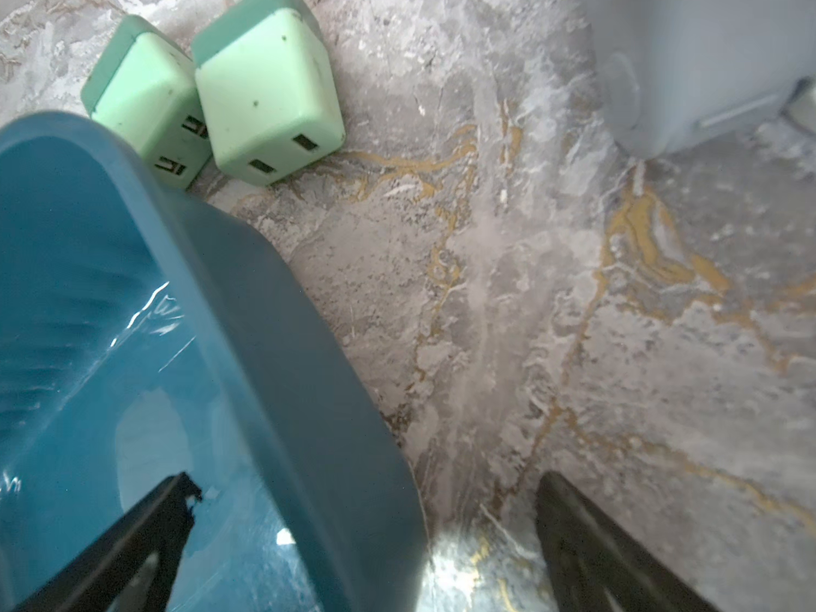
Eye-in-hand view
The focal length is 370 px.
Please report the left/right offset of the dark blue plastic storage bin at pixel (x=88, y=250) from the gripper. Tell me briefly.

From here, 10.1cm left.

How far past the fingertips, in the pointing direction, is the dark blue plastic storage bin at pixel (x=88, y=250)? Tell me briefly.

Something like 5.9cm.

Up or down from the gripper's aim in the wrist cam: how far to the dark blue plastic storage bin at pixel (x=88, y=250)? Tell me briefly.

Estimate: 4.1cm up.

